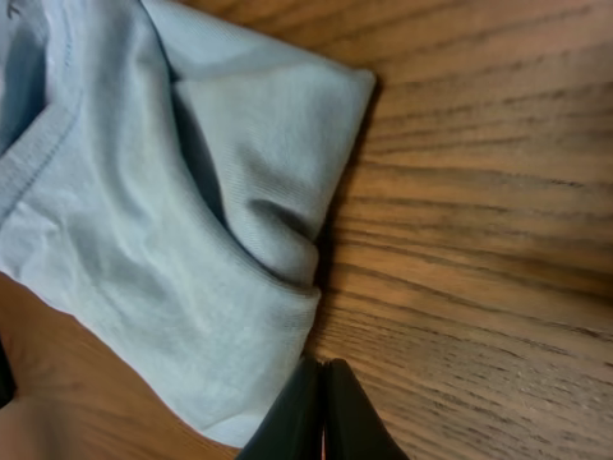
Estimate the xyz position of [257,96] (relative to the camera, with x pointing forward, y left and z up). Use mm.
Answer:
(130, 15, 42)

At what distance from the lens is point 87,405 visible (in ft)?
1.05

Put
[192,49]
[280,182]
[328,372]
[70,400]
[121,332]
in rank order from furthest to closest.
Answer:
1. [70,400]
2. [121,332]
3. [192,49]
4. [280,182]
5. [328,372]

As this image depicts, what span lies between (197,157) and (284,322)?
6.5cm

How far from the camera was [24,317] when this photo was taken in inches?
14.33

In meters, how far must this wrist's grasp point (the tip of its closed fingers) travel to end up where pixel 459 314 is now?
0.05

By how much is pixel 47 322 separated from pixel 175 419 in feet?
0.53

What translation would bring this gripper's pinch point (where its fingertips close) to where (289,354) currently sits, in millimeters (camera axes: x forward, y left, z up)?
(47, 9, -8)

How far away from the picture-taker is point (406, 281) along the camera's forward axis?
0.414ft

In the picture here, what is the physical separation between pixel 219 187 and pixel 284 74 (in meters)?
0.04

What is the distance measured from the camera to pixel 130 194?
16.9 cm

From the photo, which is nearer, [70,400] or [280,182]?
[280,182]

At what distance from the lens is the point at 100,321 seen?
0.18 m

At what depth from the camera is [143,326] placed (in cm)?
16.8

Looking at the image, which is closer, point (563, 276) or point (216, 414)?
point (563, 276)

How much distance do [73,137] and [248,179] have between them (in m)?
0.12

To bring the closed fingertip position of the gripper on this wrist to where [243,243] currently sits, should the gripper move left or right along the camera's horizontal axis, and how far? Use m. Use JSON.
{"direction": "left", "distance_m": 0.024}

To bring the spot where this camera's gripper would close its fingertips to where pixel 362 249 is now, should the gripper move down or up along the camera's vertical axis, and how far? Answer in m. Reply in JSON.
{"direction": "up", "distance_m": 0.028}

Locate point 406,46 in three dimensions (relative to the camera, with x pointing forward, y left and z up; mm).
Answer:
(110, -27, 50)

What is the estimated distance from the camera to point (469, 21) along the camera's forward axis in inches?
3.91

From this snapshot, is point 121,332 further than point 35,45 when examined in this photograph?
No

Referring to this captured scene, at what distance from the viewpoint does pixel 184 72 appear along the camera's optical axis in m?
0.16

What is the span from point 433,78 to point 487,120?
1.8cm

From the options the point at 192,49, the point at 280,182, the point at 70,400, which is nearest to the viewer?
the point at 280,182

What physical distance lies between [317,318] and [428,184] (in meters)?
0.07

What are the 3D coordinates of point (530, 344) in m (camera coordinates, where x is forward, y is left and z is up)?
(0.107, -0.059, -0.030)

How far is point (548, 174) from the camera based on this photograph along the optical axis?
96 millimetres
